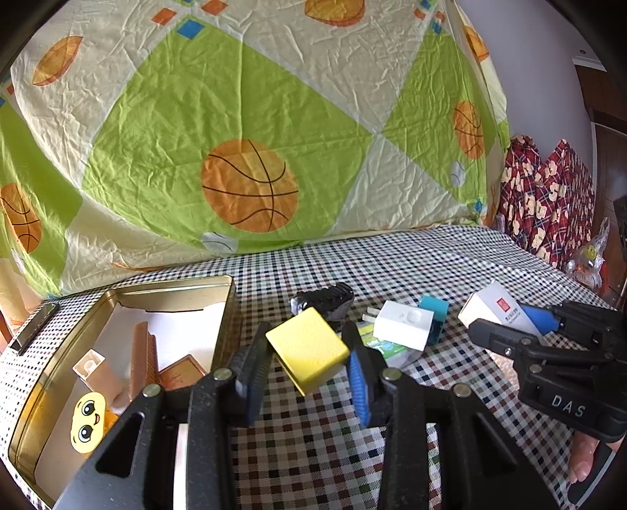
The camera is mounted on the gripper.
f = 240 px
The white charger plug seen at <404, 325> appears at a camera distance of 7 inches.
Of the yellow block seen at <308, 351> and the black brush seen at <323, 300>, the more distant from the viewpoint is the black brush.
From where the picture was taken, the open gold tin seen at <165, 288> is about 10 inches away.
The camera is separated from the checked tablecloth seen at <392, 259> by 15 inches.
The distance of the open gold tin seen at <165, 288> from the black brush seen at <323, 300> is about 8 inches.
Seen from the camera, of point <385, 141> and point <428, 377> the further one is point <385, 141>.
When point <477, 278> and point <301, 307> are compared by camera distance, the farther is point <477, 278>.
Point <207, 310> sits 11 inches from the camera.
